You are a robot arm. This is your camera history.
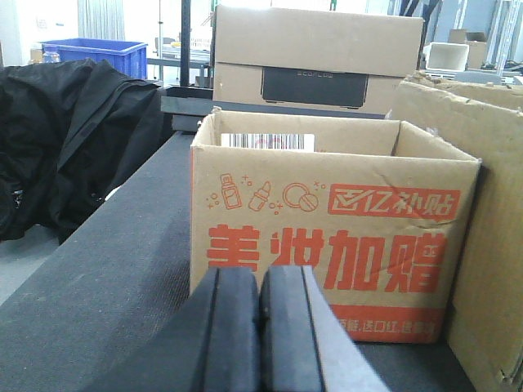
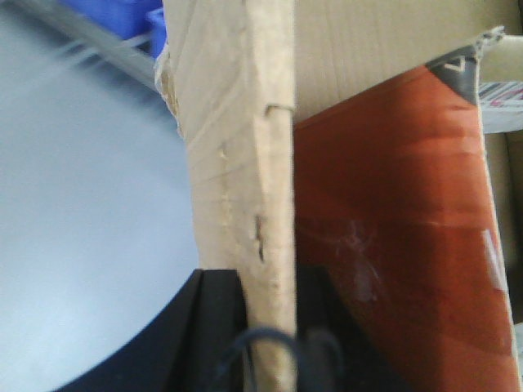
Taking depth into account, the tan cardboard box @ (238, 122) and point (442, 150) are 0.06 m apart.
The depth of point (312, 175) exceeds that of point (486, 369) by 0.09 m.
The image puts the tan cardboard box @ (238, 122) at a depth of 0.09 m.
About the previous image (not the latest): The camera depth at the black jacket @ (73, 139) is 1.11 m.
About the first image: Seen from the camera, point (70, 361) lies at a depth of 0.31 m.
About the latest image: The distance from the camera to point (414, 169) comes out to 0.12 m.
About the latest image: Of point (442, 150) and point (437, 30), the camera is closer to point (442, 150).
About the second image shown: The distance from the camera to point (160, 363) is 0.07 m.
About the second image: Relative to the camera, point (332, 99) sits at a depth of 0.25 m.
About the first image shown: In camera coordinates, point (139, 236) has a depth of 0.50 m.
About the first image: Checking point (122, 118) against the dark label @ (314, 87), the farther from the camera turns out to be point (122, 118).
